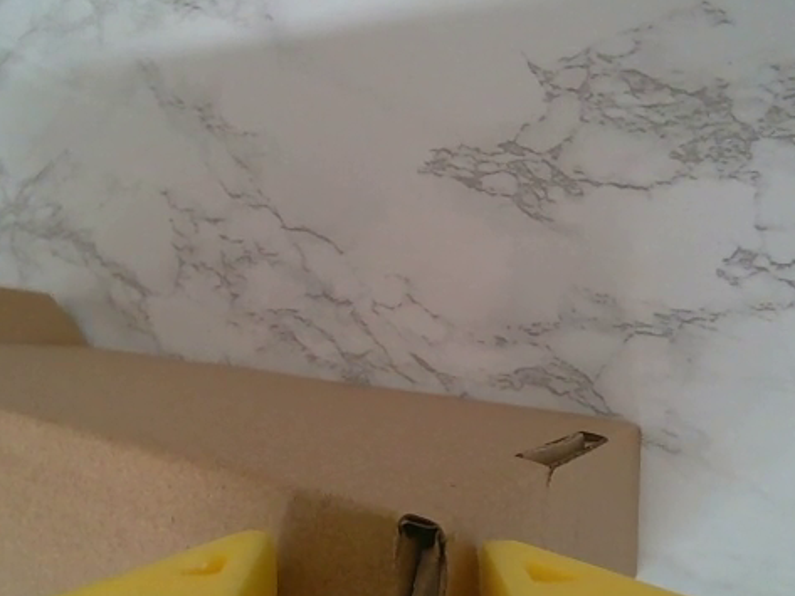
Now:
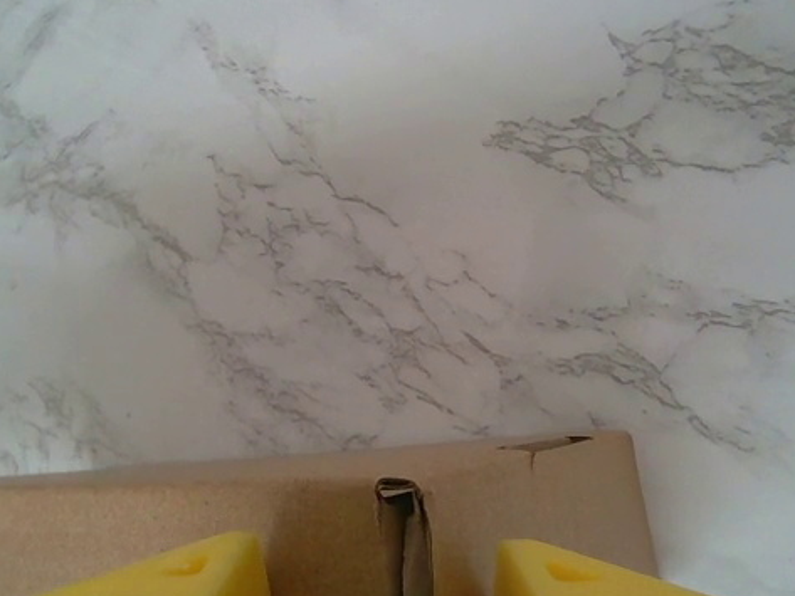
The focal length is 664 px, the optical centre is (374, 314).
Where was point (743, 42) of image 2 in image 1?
[650, 66]
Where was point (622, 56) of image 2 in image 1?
[541, 83]
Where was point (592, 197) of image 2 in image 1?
[521, 218]
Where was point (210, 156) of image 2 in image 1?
[164, 193]
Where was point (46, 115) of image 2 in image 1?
[3, 157]
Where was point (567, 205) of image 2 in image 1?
[498, 227]
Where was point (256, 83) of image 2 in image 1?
[203, 119]
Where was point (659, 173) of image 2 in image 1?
[581, 193]
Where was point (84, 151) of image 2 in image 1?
[42, 192]
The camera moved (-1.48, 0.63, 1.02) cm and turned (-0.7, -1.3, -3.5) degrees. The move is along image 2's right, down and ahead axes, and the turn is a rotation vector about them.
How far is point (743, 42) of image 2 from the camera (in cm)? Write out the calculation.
Match in image 1: (650, 66)
Lens distortion: small
With the camera's turn undone = (650, 66) rotated by (0.7, 1.3, 3.5) degrees = (684, 72)
Disparity in x = 684 - 743 = -59 px
Pixels from centre = 684 - 374 = 310 px
Depth = (focal length * move right - pixels from centre * move ahead) / disparity = (664 * (-1.48) - 310 * 1.02) / (-59) = (-982.72 - 316.2) / (-59) = -1298.92 / (-59) = 22.0 cm
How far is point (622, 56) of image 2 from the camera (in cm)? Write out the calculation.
Match in image 1: (541, 83)
Lens distortion: small
With the camera's turn undone = (541, 83) rotated by (0.7, 1.3, 3.5) degrees = (572, 84)
Disparity in x = 572 - 622 = -50 px
Pixels from centre = 572 - 374 = 198 px
Depth = (focal length * move right - pixels from centre * move ahead) / disparity = (664 * (-1.48) - 198 * 1.02) / (-50) = (-982.72 - 201.96) / (-50) = -1184.68 / (-50) = 23.7 cm
